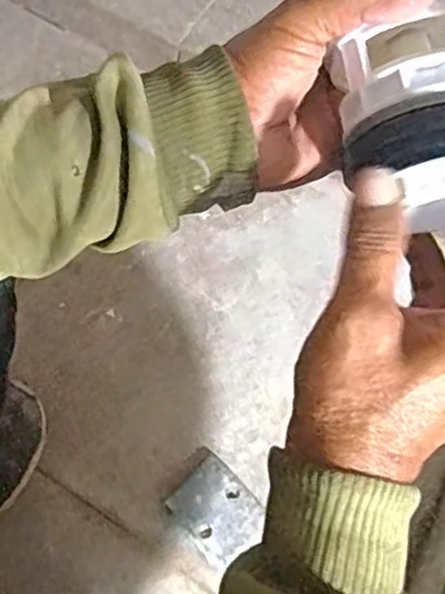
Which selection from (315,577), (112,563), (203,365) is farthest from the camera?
(203,365)

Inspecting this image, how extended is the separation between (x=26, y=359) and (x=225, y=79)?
51.0cm

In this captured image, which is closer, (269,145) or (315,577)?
(315,577)

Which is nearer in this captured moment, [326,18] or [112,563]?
[326,18]

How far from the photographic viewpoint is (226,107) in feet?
1.108

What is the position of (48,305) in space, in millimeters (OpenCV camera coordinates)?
(-198, 10, 789)

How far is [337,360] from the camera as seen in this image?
296mm

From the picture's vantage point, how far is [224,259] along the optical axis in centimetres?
86.3

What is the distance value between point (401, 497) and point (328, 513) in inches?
1.20

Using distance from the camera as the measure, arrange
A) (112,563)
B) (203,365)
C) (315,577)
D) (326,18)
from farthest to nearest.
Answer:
(203,365), (112,563), (326,18), (315,577)

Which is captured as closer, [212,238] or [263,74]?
[263,74]

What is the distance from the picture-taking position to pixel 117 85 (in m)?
0.321

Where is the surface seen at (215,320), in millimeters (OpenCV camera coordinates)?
(-10, 25, 824)

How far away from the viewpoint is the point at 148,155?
324mm

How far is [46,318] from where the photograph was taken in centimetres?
78.3

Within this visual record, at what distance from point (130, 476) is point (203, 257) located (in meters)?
0.267

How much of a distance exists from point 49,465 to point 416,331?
1.743 ft

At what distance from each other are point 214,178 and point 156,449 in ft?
1.517

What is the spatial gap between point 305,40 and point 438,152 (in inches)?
3.13

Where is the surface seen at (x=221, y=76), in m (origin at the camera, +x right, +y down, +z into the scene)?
(0.000, -0.107, 0.336)

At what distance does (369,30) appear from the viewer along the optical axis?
0.340 m

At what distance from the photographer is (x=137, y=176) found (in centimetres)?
32.8

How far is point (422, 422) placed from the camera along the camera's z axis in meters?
0.300
